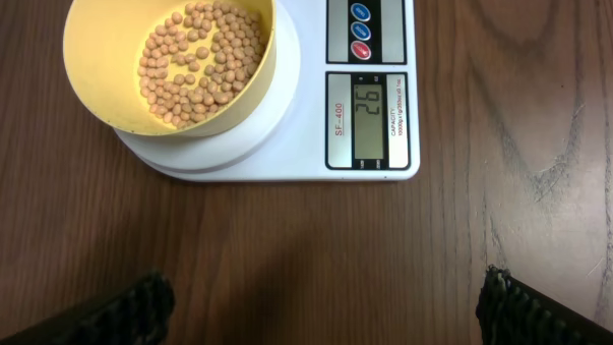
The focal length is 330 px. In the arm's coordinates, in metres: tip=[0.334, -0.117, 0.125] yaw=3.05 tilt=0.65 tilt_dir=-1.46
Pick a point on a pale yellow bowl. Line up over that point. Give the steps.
Pale yellow bowl: at (114, 17)
Going straight down, the gripper lands at: (355, 260)
Gap right in the picture: about -0.141 m
Gap up in the picture: about 0.145 m
Picture right, in the arm's axes = (cos(yaw), sin(yaw)) = (cos(3.05), sin(3.05)) = (-0.996, 0.091)
Picture up, in the arm's axes = (-sin(yaw), cos(yaw)) = (-0.091, -0.996)
Move = gap right * picture right + gap up * picture up = -0.141 * (-0.996, 0.091) + 0.145 * (-0.091, -0.996) = (0.127, -0.157) m
New position = tip + move = (0.334, -0.117) + (0.127, -0.157) = (0.461, -0.274) m
Distance to move = sqrt(0.127^2 + (-0.157)^2) = 0.202 m
Lined up already (within 0.02 m)? 0.202 >= 0.02, so no
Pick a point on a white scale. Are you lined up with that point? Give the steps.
White scale: at (328, 130)
Going straight down, the gripper lands at: (355, 260)
Gap right in the picture: about -0.016 m
Gap up in the picture: about 0.084 m
Picture right, in the arm's axes = (cos(yaw), sin(yaw)) = (cos(3.05), sin(3.05)) = (-0.996, 0.091)
Picture up, in the arm's axes = (-sin(yaw), cos(yaw)) = (-0.091, -0.996)
Move = gap right * picture right + gap up * picture up = -0.016 * (-0.996, 0.091) + 0.084 * (-0.091, -0.996) = (0.008, -0.085) m
New position = tip + move = (0.334, -0.117) + (0.008, -0.085) = (0.342, -0.202) m
Distance to move = sqrt(0.008^2 + (-0.085)^2) = 0.085 m
Lined up (within 0.02 m)? 0.085 >= 0.02, so no
